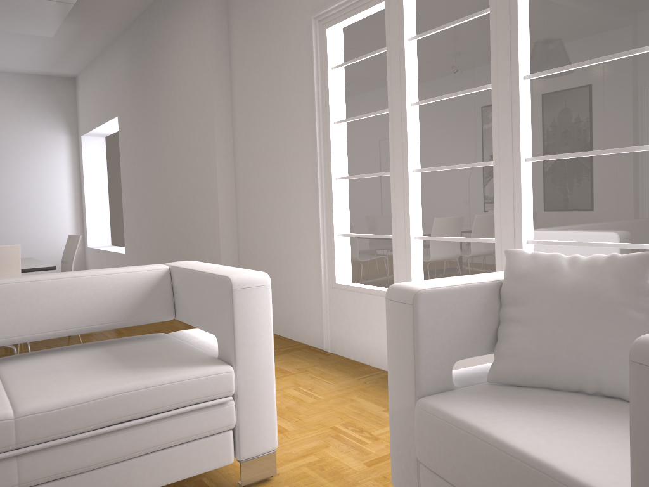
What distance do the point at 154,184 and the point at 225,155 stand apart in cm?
179

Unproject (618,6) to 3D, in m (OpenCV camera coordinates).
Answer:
(1.25, -0.96, 2.40)

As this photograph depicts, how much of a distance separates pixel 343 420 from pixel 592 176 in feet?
5.54

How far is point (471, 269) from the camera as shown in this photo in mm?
3137

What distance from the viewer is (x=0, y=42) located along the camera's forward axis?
25.3 ft

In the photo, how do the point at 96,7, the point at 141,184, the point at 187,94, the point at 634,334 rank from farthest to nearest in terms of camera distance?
1. the point at 141,184
2. the point at 96,7
3. the point at 187,94
4. the point at 634,334

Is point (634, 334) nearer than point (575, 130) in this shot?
Yes

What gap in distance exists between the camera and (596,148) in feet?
8.24

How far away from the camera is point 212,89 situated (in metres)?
5.26

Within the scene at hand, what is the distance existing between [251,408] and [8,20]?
6.12 meters

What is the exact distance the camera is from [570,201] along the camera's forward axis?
263cm

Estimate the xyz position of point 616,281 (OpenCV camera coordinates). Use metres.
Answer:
(0.90, 0.15, 1.73)

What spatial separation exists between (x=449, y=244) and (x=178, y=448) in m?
1.89

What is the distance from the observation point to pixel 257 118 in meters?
4.94

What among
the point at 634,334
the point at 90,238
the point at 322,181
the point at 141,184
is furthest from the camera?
the point at 90,238

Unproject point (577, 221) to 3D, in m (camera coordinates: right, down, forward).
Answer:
(1.17, -0.05, 2.61)

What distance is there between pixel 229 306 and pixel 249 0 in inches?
143

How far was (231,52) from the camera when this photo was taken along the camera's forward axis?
5.29 m

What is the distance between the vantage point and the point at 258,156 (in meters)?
4.98

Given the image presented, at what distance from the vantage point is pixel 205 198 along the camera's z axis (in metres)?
5.54

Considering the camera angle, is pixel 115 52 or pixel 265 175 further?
pixel 115 52

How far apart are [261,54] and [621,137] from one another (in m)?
3.21
